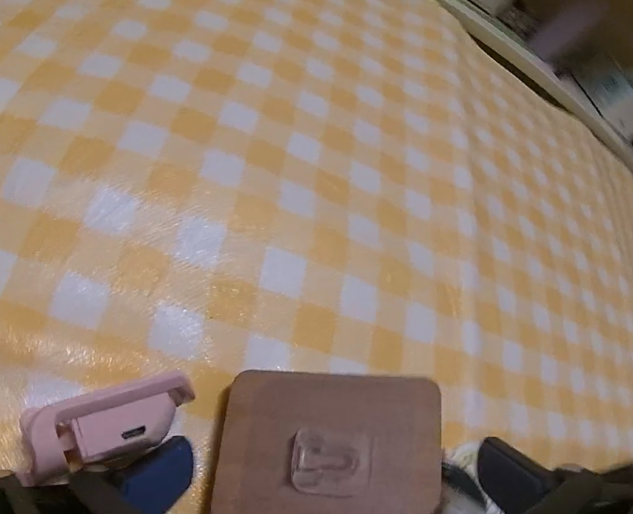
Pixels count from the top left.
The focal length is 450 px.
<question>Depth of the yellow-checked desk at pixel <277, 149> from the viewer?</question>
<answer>22.8 centimeters or so.</answer>
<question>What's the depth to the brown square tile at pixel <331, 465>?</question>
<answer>13.2 centimeters from the camera.</answer>
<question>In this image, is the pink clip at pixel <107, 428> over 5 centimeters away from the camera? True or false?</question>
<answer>True.</answer>
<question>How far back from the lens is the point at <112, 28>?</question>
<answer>Looks like 21.0 centimeters.</answer>
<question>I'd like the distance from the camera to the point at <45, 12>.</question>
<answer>Somewhere near 19.3 centimeters.</answer>
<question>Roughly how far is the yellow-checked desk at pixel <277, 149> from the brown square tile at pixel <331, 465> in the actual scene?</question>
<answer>About 15.6 centimeters, straight-line.</answer>
